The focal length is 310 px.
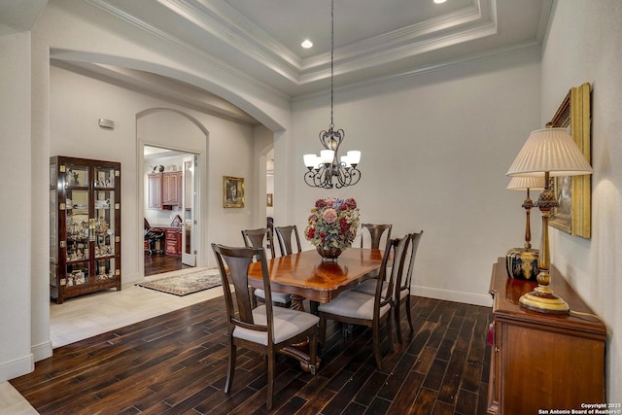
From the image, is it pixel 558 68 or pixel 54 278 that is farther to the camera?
pixel 54 278

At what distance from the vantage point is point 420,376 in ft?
7.85

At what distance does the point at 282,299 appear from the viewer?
3.02 m

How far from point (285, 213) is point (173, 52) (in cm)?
293

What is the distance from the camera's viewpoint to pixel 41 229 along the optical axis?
2.60 metres

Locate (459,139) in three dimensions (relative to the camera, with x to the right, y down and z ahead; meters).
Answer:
(1.95, -0.89, 4.10)

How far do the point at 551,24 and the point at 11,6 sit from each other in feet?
14.6

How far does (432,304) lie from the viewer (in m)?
4.06

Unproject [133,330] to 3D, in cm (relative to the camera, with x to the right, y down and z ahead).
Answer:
(-185, 129, 325)

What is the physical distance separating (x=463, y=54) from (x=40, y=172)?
4.73 metres

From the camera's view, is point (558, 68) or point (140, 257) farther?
point (140, 257)

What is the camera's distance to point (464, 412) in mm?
1979

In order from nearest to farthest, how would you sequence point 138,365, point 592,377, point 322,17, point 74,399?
point 592,377, point 74,399, point 138,365, point 322,17

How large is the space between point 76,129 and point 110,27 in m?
2.14

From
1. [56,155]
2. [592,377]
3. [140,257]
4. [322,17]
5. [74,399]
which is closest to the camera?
[592,377]

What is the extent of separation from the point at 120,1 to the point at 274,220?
11.9 feet

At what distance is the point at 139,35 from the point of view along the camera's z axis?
322 cm

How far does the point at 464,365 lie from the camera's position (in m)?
2.54

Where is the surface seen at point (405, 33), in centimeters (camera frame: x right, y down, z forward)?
(118, -216, 388)

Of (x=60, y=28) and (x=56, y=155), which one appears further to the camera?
(x=56, y=155)

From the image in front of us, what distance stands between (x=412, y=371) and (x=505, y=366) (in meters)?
1.20

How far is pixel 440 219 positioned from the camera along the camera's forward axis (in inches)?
166

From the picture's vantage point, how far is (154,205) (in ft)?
28.6
